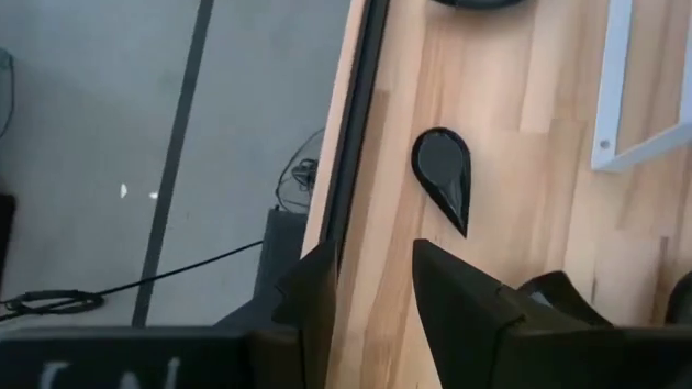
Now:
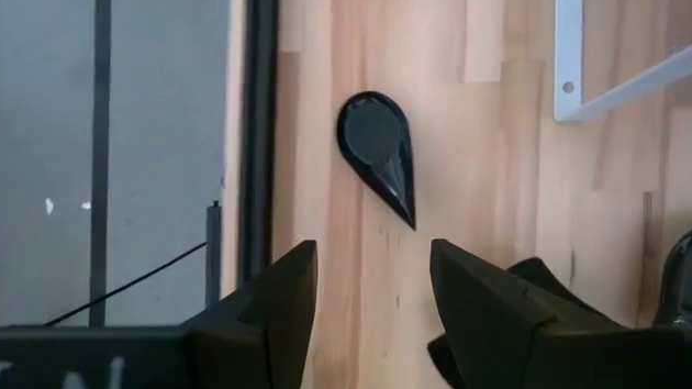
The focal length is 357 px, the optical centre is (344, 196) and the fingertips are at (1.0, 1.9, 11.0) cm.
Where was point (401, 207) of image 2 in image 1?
[457, 220]
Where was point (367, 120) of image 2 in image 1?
[437, 149]
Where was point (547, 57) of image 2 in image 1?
[590, 120]
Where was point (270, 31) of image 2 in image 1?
[372, 72]
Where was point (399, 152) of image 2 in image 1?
[459, 177]
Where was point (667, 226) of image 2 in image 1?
[679, 266]
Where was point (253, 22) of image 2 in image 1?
[359, 62]
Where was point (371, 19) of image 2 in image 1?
[450, 73]
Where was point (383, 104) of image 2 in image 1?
[452, 139]
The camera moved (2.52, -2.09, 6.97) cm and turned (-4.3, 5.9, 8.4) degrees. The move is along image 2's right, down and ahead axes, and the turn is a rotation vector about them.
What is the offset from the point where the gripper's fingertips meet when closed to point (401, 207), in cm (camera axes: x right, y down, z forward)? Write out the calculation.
Match in image 1: (457, 220)
Lens distortion: small
With the camera's turn undone = (457, 220) rotated by (4.3, -5.9, -8.4) degrees = (418, 179)
Parallax in y = 179 - 207 = -28 px
Pixels from centre = 179 - 196 = -17 px
Depth = (focal length * move down - pixels from centre * move ahead) / parallax = (357 * (-2.09) - (-17) * 6.97) / (-28) = (-746.13 - (-118.49)) / (-28) = -627.64 / (-28) = 22.4 cm
Right of the camera = (x - centre x) * depth / focal length = (401 - 344) * 22.4 / 357 = 3.6 cm
Down from the camera = (y - centre y) * depth / focal length = (207 - 196) * 22.4 / 357 = 0.7 cm
From the fingertips = (right, down, depth) - fingertips = (3.6, 0.7, 22.4) - (1.0, 1.9, 11.0) = (2.6, -1.2, 11.4) cm
Between the fingers? no
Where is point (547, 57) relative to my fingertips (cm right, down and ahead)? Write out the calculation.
Match in image 1: (590, 120)
Lens distortion: small, but there's too little parallax to triangulate reliably
Estimated depth: about 22.3 cm
Right of the camera: about 12.8 cm
Down from the camera: about -8.8 cm
From the fingertips = (right, down, depth) - fingertips = (12.8, -8.8, 22.3) - (1.0, 1.9, 11.0) = (11.8, -10.7, 11.3) cm
Between the fingers? no
